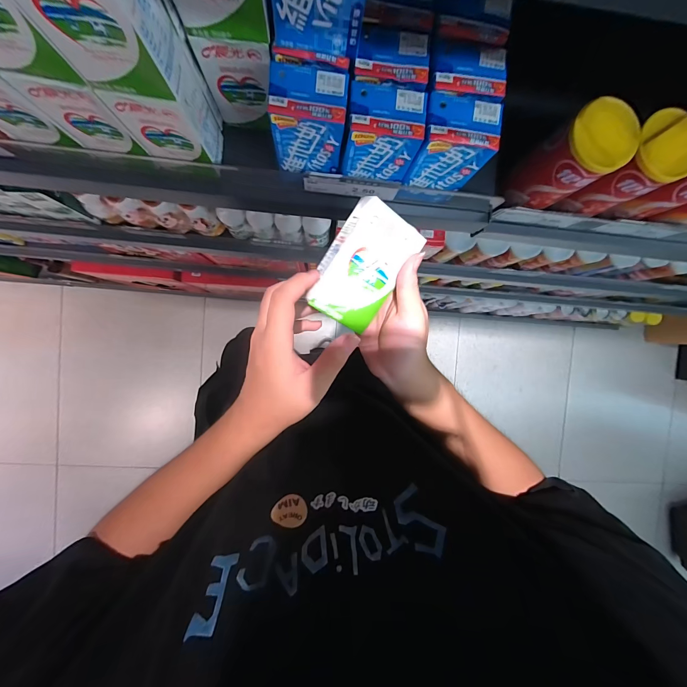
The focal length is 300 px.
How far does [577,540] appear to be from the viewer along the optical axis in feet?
0.761

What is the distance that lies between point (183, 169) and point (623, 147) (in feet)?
1.428

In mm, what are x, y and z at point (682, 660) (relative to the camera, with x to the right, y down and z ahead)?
(167, 156, 150)

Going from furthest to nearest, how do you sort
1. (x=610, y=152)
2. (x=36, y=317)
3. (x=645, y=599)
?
(x=36, y=317), (x=610, y=152), (x=645, y=599)

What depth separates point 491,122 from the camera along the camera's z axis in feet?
0.841

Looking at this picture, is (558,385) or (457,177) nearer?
(457,177)

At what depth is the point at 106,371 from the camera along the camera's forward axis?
4.920 ft

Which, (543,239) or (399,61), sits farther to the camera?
(543,239)

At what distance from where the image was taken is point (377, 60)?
24.9 cm

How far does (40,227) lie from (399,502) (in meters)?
0.815

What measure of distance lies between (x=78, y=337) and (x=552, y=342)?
2358 millimetres

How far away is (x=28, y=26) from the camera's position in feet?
0.613

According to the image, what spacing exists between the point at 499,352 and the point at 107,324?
1.948 metres

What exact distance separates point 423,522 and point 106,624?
8.02 inches

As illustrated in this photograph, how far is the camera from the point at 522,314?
1.316 metres

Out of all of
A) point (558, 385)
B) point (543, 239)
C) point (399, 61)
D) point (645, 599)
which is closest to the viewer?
point (645, 599)

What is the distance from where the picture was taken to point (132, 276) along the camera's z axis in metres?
1.104

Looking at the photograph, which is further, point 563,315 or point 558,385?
point 558,385

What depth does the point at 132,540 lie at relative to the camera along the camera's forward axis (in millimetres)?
283

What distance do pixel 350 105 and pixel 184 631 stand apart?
36.7 centimetres

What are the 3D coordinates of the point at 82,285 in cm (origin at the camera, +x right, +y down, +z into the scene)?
(-111.3, -24.9, 129.7)

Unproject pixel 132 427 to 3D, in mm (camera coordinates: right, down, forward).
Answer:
(-1070, 427, 1549)

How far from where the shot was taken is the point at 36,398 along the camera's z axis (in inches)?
58.85
